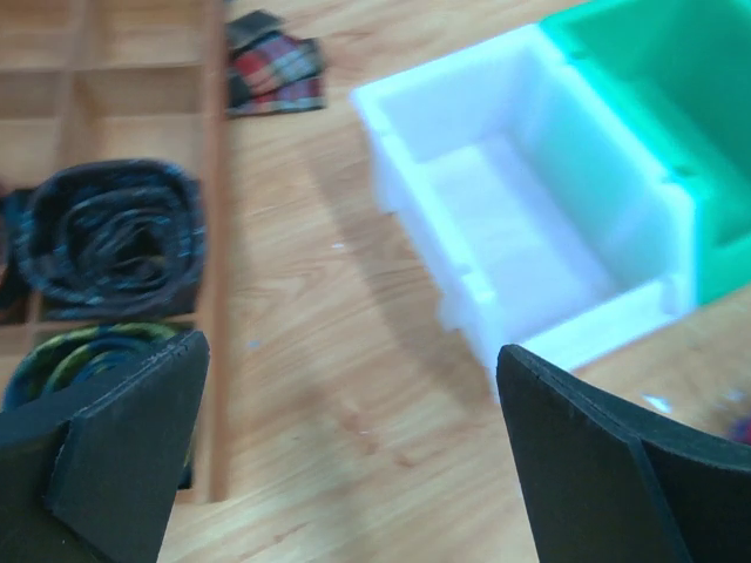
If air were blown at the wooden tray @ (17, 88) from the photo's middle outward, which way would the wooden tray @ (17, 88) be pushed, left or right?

Left

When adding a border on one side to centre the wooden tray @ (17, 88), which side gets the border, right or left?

Left

